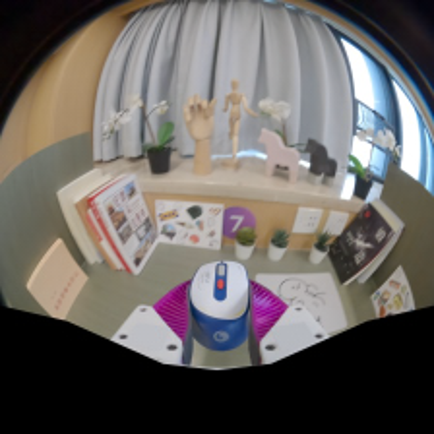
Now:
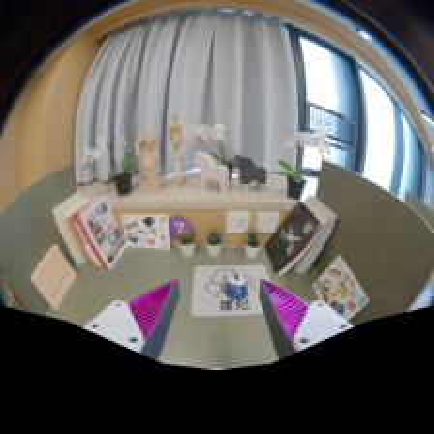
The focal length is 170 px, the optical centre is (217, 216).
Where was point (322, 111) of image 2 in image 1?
[368, 110]
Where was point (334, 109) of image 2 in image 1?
[377, 110]
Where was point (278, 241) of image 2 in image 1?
[344, 246]
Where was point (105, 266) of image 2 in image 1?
[129, 269]
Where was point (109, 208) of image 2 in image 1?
[138, 190]
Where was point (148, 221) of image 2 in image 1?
[194, 212]
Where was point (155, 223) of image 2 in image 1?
[204, 215]
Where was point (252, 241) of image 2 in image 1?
[322, 244]
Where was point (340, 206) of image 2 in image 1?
[405, 213]
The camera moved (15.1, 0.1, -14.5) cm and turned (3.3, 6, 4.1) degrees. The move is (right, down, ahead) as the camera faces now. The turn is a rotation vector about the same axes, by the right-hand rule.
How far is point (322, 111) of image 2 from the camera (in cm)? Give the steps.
In image 1: (368, 110)
Lens distortion: too large to triangulate
Depth by eye ≈ 85.8 cm
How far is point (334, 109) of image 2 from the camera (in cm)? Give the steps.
In image 1: (377, 110)
Lens distortion: too large to triangulate
Depth by eye ≈ 84.2 cm
